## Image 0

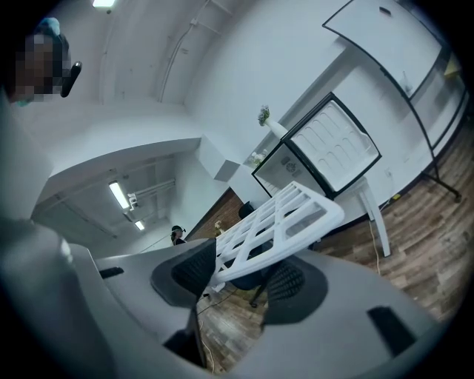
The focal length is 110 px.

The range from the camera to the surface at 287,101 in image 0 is eighty-three centimetres.
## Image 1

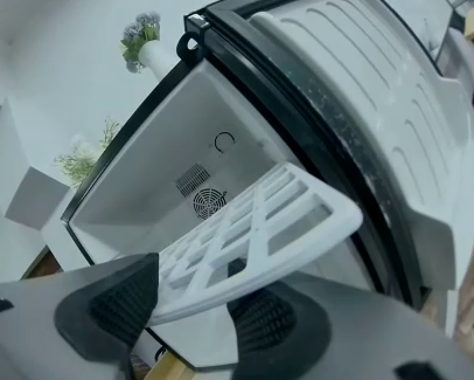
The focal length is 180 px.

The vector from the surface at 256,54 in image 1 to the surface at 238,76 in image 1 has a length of three centimetres.
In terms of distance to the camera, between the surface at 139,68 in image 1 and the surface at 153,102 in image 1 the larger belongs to the surface at 139,68 in image 1.
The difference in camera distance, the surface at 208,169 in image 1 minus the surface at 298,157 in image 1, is twenty-two centimetres.
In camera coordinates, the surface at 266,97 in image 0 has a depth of ninety-two centimetres.
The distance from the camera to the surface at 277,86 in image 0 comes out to eighty-two centimetres.
